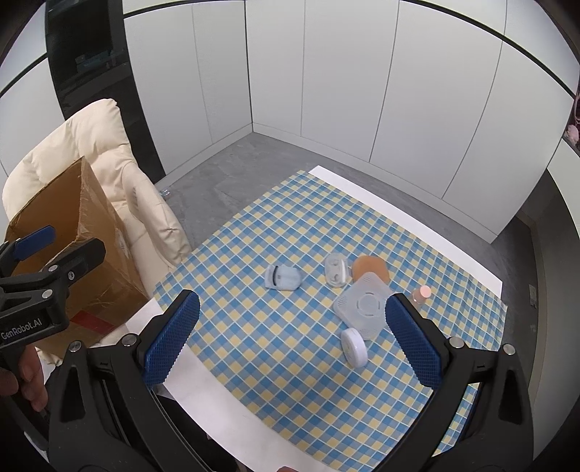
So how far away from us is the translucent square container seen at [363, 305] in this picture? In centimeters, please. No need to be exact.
Around 29 cm.
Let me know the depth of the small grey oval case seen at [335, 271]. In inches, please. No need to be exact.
Around 14 in.
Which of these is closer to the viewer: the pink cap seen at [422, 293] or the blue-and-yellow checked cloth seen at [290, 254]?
The pink cap.
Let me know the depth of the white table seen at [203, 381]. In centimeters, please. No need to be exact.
Around 24 cm.
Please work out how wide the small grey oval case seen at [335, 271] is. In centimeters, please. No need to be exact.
Around 4 cm.
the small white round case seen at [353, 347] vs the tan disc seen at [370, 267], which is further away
The tan disc.
